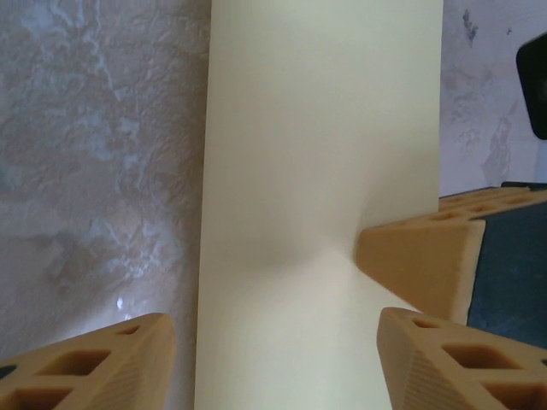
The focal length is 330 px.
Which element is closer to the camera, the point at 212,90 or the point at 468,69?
the point at 212,90

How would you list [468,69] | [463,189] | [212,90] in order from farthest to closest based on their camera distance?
[463,189] → [468,69] → [212,90]

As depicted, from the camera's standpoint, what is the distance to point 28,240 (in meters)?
0.087

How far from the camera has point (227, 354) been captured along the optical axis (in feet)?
0.387

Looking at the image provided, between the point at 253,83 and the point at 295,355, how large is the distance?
3.77 inches

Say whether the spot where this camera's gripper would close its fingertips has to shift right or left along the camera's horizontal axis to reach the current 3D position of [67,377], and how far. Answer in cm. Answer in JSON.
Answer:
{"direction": "left", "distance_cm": 3.8}

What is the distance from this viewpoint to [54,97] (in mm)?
87

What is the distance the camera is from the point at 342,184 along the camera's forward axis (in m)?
0.118

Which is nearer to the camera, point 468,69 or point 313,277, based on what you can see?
point 313,277

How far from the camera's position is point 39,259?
9.0 centimetres

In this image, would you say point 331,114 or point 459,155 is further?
point 459,155

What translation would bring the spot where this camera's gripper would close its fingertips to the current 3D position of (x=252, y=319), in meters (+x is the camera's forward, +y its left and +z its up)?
(0.022, 0.007, -0.006)

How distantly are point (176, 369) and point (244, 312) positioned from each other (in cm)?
3.7

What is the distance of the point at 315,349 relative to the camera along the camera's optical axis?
121 mm

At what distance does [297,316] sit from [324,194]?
0.044 metres

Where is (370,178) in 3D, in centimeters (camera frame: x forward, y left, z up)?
(12.2, -3.7, 0.9)

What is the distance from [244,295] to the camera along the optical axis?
4.53 inches

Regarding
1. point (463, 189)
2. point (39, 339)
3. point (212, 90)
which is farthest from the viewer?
point (463, 189)

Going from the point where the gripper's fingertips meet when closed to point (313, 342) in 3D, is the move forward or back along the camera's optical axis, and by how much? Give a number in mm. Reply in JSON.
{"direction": "forward", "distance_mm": 27}

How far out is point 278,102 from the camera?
0.360ft

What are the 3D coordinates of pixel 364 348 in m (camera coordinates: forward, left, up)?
(0.127, -0.036, -0.056)

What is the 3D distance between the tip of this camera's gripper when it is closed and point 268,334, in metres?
0.025

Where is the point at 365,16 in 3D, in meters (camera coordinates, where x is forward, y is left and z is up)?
(0.117, -0.034, 0.066)

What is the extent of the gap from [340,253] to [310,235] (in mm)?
14

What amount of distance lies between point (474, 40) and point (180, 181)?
27.9 centimetres

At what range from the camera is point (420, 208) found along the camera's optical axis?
133 millimetres

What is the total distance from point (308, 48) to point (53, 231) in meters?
0.096
